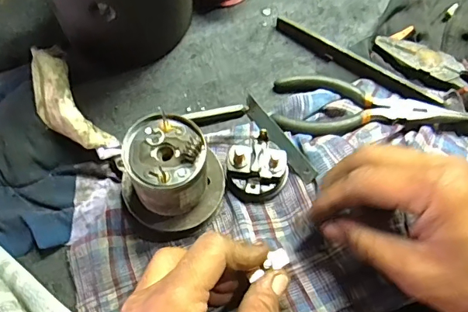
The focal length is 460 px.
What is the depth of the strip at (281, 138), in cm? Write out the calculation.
Endpoints: (246, 99), (316, 184)
True span ≈ 8.5 cm
Apparent span = √((316 − 246)² + (184 − 99)²) = 110 px
Distance from the camera = focal length × true span ÷ apparent span = 460 × 8.5 ÷ 110 = 35.5 cm
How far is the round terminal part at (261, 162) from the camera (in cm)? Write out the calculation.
Endpoints: (260, 131), (259, 203)
True span ≈ 5.3 cm
Apparent span = √((260 − 259)² + (203 − 131)²) = 72 px
Distance from the camera = focal length × true span ÷ apparent span = 460 × 5.3 ÷ 72 = 33.9 cm
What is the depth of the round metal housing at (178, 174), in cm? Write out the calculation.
Endpoints: (172, 114), (172, 234)
True span ≈ 8.1 cm
Apparent span = 234 − 114 = 120 px
Distance from the camera = focal length × true span ÷ apparent span = 460 × 8.1 ÷ 120 = 31.1 cm
